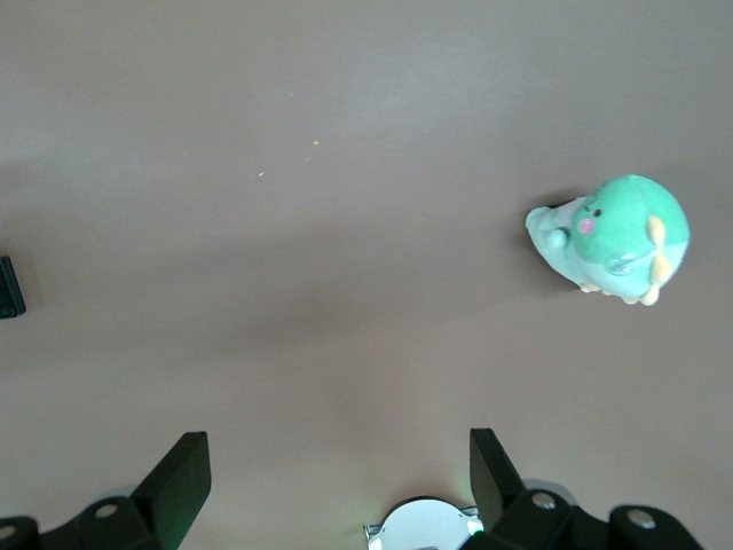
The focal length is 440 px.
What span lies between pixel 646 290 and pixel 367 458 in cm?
45.8

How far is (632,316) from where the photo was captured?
2.044 ft

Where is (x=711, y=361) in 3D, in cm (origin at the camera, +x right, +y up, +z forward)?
(50.1, -12.4, 64.3)

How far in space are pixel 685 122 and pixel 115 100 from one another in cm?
71.1

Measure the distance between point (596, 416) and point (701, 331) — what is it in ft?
0.628

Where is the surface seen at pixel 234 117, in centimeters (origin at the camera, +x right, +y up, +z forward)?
(-16.7, 19.7, 54.6)

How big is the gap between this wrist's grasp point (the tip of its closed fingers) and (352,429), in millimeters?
531

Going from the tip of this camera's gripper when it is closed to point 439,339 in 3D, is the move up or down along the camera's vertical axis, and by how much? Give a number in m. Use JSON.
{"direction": "down", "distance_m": 0.029}

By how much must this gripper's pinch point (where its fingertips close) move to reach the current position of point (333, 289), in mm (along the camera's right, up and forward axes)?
(-38, 43, 444)

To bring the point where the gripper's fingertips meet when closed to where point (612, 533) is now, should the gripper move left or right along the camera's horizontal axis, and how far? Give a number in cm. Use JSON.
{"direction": "right", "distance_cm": 6.4}

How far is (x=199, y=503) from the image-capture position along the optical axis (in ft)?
0.461

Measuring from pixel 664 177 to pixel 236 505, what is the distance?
2.581 feet

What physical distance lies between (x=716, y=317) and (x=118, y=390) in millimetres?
869

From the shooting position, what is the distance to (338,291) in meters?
0.609

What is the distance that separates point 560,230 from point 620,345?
253 mm

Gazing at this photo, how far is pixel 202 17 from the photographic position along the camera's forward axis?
51.6cm

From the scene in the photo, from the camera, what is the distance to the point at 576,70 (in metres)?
0.536

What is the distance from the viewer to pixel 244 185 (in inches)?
22.38

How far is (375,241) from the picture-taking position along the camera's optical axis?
0.591 m

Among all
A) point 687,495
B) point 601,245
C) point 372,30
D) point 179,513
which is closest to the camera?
point 179,513

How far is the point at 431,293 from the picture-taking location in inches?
24.05

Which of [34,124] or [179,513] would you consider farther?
[34,124]

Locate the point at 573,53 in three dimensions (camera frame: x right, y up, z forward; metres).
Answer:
(0.246, 0.270, 0.531)

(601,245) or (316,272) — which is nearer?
(601,245)

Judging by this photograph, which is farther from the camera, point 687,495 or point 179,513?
point 687,495

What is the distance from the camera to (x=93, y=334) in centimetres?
62.2

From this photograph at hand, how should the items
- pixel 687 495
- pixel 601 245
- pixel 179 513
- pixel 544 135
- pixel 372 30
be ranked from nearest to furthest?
pixel 179 513 < pixel 601 245 < pixel 372 30 < pixel 544 135 < pixel 687 495
